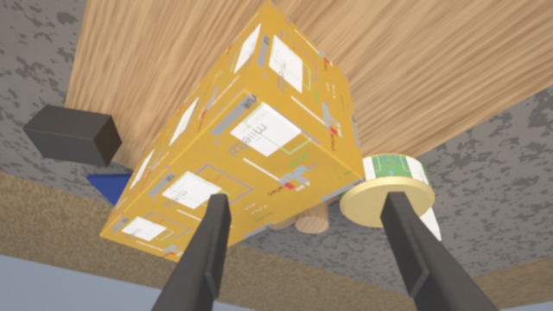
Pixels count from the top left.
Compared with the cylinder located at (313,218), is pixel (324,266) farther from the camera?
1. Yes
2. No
1. Yes
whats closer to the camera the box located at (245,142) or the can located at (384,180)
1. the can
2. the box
2. the box
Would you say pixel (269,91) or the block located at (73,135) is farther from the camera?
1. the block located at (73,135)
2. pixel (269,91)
1. the block located at (73,135)
